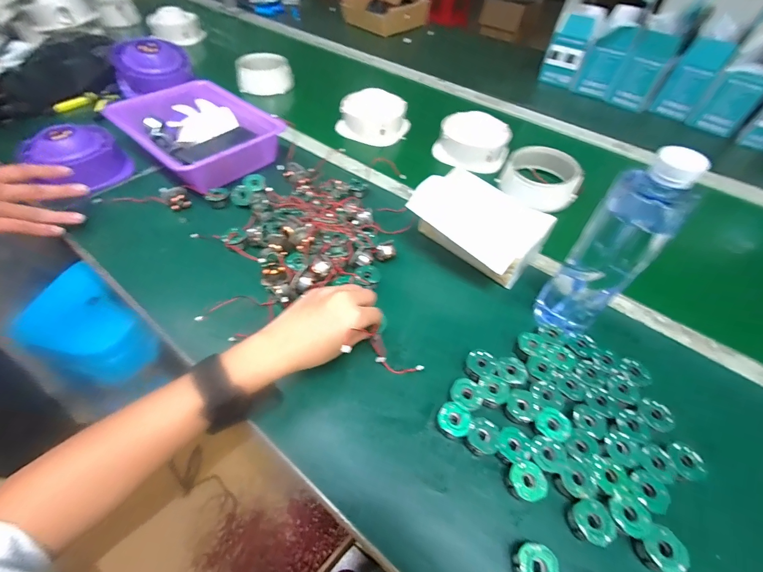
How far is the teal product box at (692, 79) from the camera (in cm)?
75.7
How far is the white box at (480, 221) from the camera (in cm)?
46.3
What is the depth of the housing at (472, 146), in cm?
65.6
